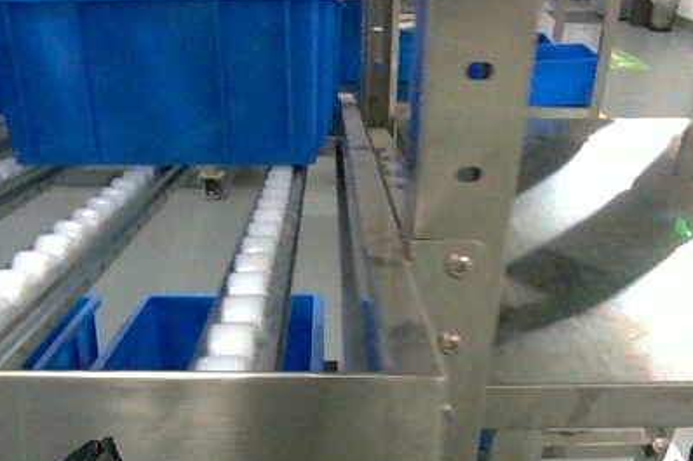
### How deep is the upright post at x=477, y=131 relative to the fingertips, in the gripper's pointing direction?
The upright post at x=477, y=131: 24.2 centimetres.

### Give the lateral move that would center the gripper on the upright post at x=477, y=131.
That's 5.4 centimetres to the right.

